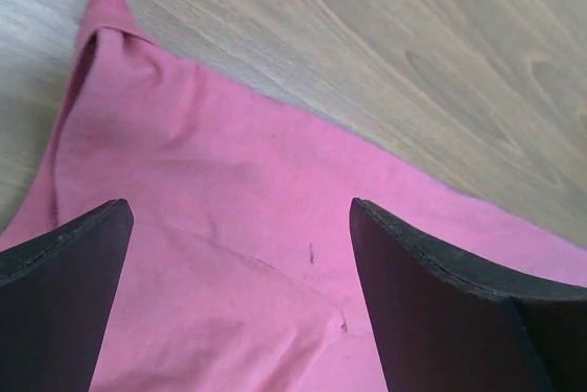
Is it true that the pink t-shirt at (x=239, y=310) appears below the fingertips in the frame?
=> Yes.
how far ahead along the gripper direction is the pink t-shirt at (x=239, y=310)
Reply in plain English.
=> In the gripper's forward direction, the gap from the tips to the pink t-shirt measures 0.4 inches.
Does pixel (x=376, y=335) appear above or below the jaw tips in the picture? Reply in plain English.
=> Pixel (x=376, y=335) appears below the jaw tips in the picture.
